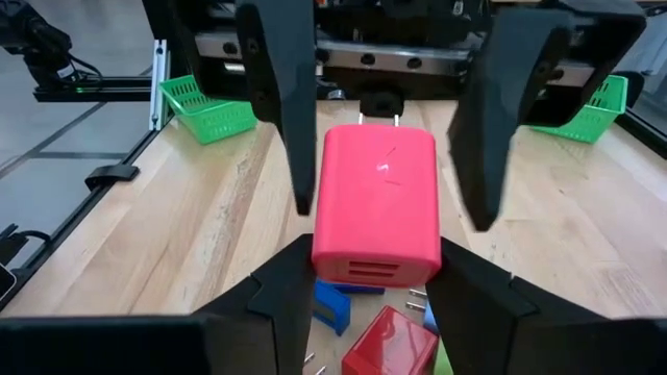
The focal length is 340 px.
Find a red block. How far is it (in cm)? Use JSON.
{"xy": [392, 349], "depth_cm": 22.7}
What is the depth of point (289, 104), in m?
0.106
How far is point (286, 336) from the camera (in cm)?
6.8
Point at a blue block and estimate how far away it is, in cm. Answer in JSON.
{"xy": [331, 301], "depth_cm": 25.1}
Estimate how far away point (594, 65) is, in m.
0.135
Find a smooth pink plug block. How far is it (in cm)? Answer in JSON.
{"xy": [376, 243], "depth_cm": 7.7}
